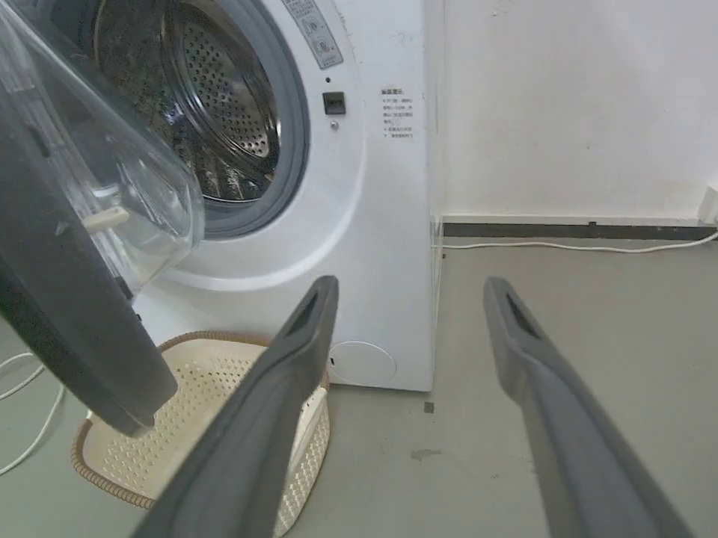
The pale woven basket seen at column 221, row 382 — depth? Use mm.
Roughly 666 mm from the viewpoint.

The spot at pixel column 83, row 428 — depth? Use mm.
Roughly 497 mm from the viewpoint.

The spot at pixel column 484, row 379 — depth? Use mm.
Roughly 649 mm from the viewpoint.

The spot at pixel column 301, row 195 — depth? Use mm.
Roughly 461 mm from the viewpoint.

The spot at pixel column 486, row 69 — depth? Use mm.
Roughly 779 mm from the viewpoint.

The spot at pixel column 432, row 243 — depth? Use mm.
Roughly 458 mm from the viewpoint.

